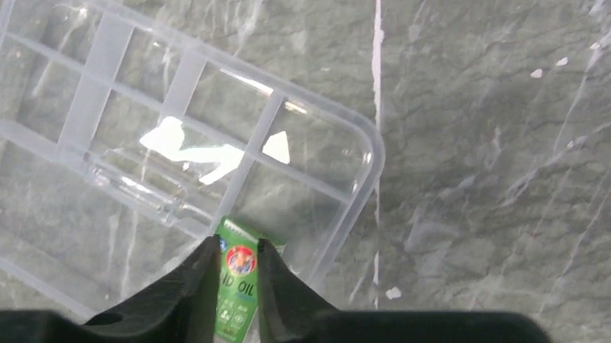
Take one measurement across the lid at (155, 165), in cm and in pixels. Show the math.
Real size: about 17.5 cm
Opposite edges: (86, 316), (210, 47)
Size in pixels = sqrt((210 - 86)^2 + (316 - 47)^2) = 296 px
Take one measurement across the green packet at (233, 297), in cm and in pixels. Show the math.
Real size: about 6.1 cm
Opposite edges: (229, 341), (241, 225)
Size in pixels = sqrt((241 - 229)^2 + (341 - 225)^2) = 117 px
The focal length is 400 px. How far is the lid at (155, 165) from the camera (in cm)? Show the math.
Depth = focal length * real size / size in pixels = 400 * 17.5 / 296 = 23.6 cm
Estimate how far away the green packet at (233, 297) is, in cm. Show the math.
Depth = focal length * real size / size in pixels = 400 * 6.1 / 117 = 20.9 cm
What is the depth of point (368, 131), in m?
0.195
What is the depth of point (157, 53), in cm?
21.2
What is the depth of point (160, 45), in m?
0.211
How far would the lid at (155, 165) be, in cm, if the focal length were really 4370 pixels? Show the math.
Depth = focal length * real size / size in pixels = 4370 * 17.5 / 296 = 258.4 cm
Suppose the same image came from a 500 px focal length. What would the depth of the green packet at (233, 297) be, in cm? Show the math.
Depth = focal length * real size / size in pixels = 500 * 6.1 / 117 = 26.1 cm
